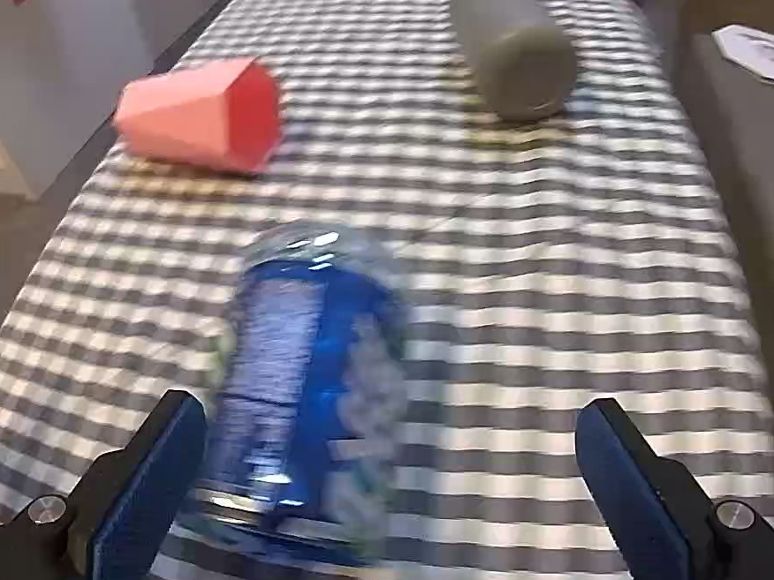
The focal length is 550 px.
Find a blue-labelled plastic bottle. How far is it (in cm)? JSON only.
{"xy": [305, 382], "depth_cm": 15.6}
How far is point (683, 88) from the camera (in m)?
0.908
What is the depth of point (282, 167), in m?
0.325
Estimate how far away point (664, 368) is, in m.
0.212
